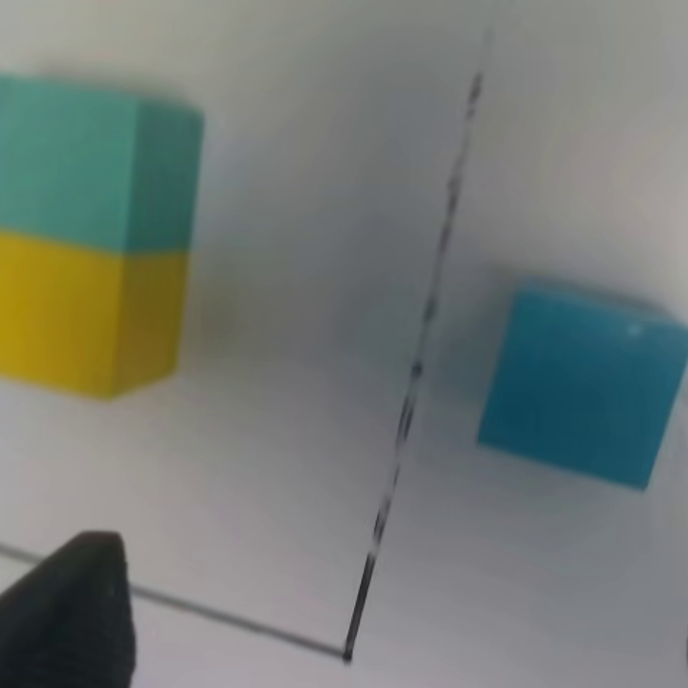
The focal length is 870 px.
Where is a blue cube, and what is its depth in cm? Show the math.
Pixel: (589, 373)
Edge pixels: (500, 358), (671, 405)
Apparent size = sqrt((671 - 500)**2 + (405 - 358)**2) = 177 px
True size ~ 3.9 cm
Depth = focal length * true size / apparent size = 870 * 3.9 / 177 = 19.2 cm
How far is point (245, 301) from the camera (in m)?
0.26
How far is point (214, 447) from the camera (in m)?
0.27
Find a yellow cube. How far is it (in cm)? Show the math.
Pixel: (66, 316)
Edge pixels: (64, 389), (82, 248)
Apparent size = sqrt((82 - 64)**2 + (389 - 248)**2) = 142 px
True size ~ 3.5 cm
Depth = focal length * true size / apparent size = 870 * 3.5 / 142 = 21.4 cm
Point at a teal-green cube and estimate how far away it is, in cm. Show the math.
Pixel: (92, 168)
Edge pixels: (76, 244), (96, 90)
Apparent size = sqrt((96 - 76)**2 + (244 - 90)**2) = 155 px
True size ~ 3.6 cm
Depth = focal length * true size / apparent size = 870 * 3.6 / 155 = 20.2 cm
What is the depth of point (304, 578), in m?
0.28
